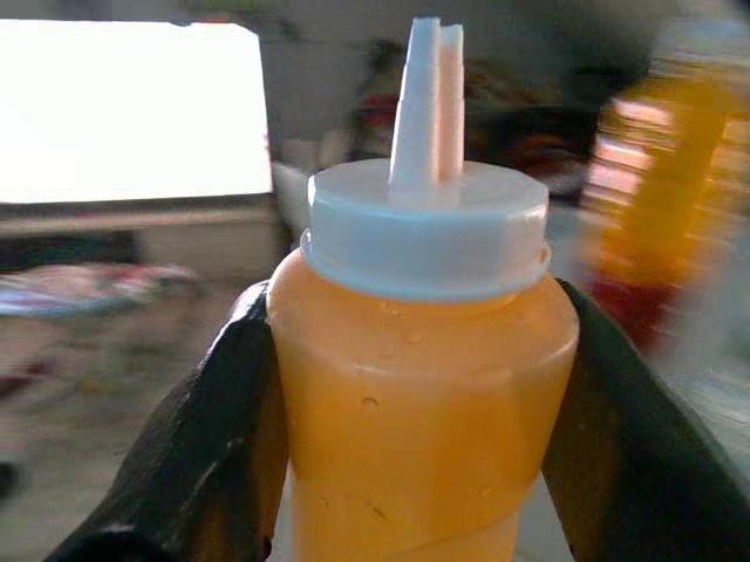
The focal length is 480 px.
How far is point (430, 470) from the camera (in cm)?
6.6
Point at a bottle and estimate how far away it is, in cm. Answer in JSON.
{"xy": [425, 330], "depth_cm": 6.2}
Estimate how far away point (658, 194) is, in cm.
26.6
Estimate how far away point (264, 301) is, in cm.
7.6
